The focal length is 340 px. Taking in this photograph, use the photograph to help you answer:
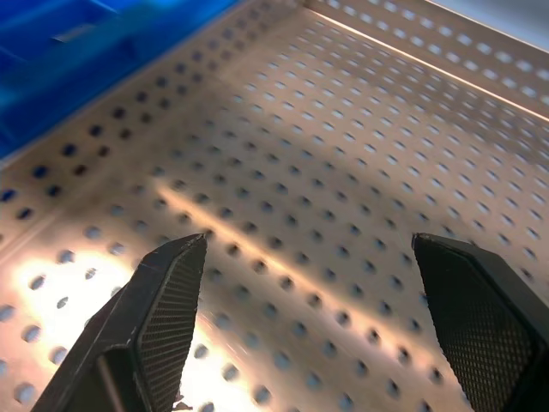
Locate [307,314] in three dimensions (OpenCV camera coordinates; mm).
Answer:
(21, 59, 181)

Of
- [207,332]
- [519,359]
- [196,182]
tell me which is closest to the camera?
[519,359]

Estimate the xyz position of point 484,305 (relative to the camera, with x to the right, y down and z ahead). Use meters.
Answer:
(0.045, 0.021, 0.070)

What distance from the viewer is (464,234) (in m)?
0.227

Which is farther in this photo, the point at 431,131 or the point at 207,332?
the point at 431,131

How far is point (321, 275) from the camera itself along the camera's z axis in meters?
0.195

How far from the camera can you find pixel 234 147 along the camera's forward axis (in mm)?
234

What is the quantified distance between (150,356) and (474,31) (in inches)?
13.60

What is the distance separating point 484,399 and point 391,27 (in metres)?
0.320

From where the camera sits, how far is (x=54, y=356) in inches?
5.99

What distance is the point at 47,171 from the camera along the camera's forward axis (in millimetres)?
191

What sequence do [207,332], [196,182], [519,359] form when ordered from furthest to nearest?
[196,182]
[207,332]
[519,359]

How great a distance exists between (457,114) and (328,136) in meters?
0.126

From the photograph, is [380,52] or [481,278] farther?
[380,52]

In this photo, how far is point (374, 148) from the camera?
0.255 metres

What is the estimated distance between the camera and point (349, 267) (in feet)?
0.656

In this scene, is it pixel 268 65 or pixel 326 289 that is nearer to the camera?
pixel 326 289

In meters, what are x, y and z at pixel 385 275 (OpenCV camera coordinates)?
(0.070, 0.043, 0.200)

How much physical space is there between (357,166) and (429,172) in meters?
0.057

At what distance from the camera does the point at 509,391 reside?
0.061 m

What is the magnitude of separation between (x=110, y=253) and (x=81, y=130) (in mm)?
83

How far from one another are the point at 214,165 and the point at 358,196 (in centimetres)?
10.0

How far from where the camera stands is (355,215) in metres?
0.221
